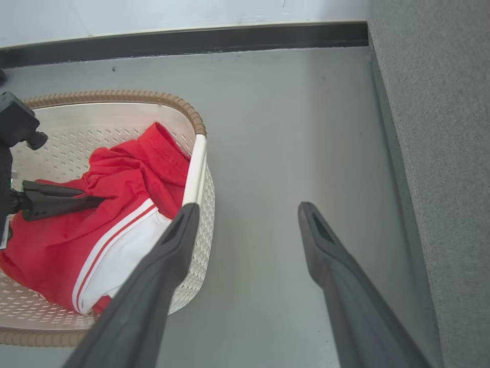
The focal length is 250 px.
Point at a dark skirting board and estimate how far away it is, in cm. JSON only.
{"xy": [176, 41], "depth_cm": 47.5}
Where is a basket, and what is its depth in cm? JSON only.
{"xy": [109, 95], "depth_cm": 26.3}
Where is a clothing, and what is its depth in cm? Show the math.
Pixel: (124, 205)
Endpoints: (37, 292), (164, 126)
Size in the image = sqrt((164 - 37)^2 + (292 - 126)^2) = 209 px
Actual size: about 23.2 cm
Depth = focal length * actual size / size in the image = 250 * 23.2 / 209 = 27.8 cm
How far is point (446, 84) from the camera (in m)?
0.173
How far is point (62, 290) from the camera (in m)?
0.255
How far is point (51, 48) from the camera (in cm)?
50.3
